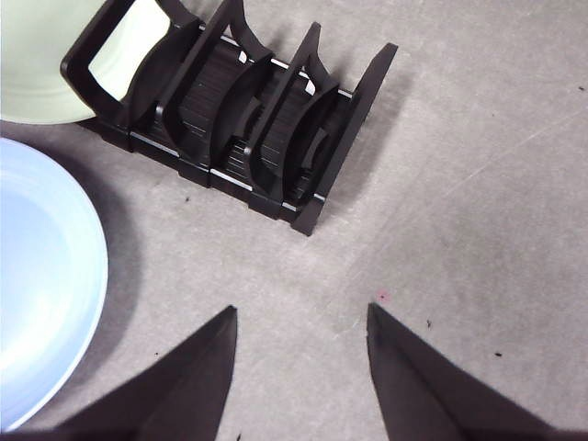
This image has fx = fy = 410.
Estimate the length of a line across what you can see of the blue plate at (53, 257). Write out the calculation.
Real size ≈ 14.3 cm
Edges: (53, 161), (53, 394)
Size in pixels = 394 - 161 = 233 px
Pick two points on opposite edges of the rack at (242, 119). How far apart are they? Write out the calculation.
Real size ≈ 17.0 cm
Edges: (92, 19), (353, 141)
Size in pixels = √((353 - 92)² + (141 - 19)²) = 288 px
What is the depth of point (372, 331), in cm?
10.9
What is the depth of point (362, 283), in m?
0.302
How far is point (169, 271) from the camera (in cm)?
29.2
